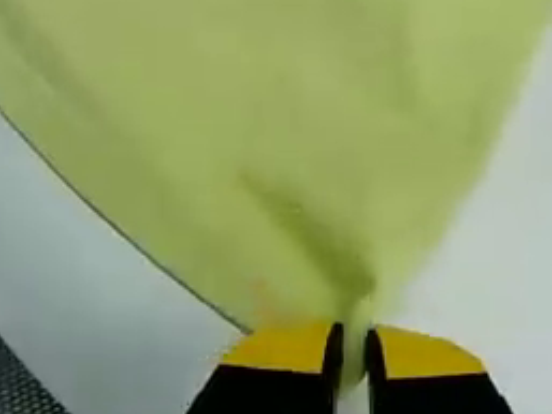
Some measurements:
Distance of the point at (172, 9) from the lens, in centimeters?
15.2
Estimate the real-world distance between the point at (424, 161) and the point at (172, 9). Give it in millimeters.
104
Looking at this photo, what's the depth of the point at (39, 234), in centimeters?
14.2
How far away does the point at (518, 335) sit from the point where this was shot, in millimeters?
130
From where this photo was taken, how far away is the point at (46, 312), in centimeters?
13.6
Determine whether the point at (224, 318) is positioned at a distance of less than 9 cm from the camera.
No
